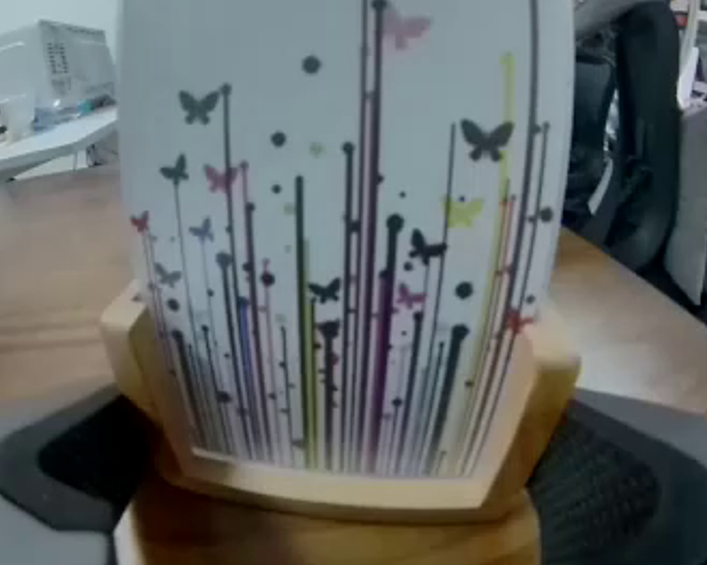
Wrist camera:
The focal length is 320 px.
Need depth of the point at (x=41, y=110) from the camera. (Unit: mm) 461 millimeters
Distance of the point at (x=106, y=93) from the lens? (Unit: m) 0.759 meters
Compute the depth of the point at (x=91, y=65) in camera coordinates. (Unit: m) 0.645 meters
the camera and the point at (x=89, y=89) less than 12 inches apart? nope
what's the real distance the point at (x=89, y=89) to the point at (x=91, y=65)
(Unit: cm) 7.9 centimeters
